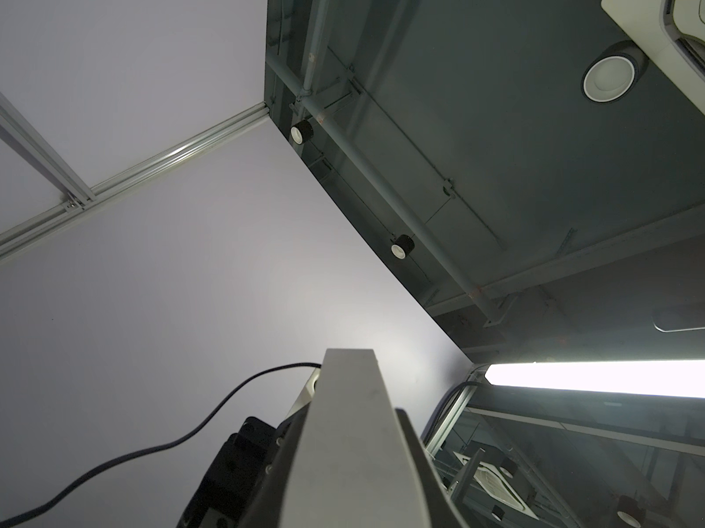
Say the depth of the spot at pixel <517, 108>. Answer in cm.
It's roughly 217.7cm from the lens.
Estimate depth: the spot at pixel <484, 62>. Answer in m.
Roughly 2.176m from the viewpoint.
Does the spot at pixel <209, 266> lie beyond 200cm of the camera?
No
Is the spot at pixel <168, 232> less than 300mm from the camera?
No
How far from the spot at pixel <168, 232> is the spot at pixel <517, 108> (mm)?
~2399mm
